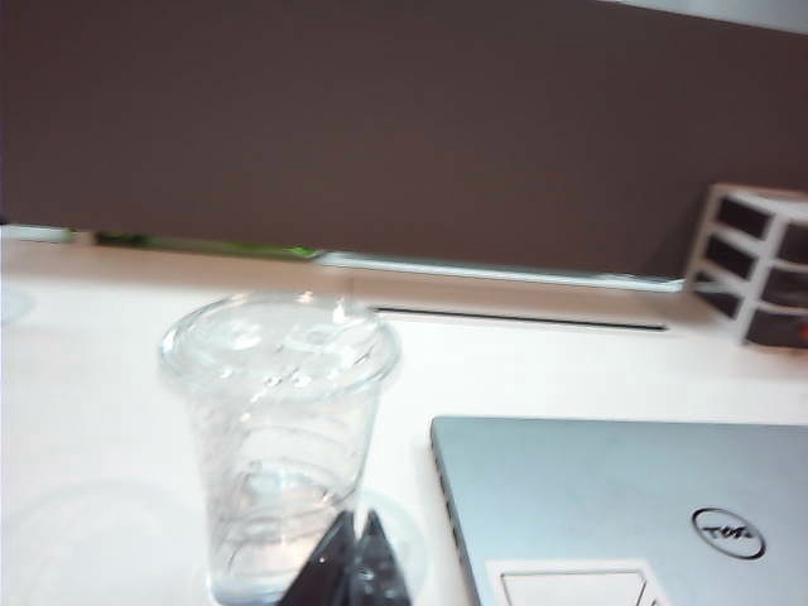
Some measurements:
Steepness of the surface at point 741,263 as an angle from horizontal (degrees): 89
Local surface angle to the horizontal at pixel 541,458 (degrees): 0
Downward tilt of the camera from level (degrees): 23
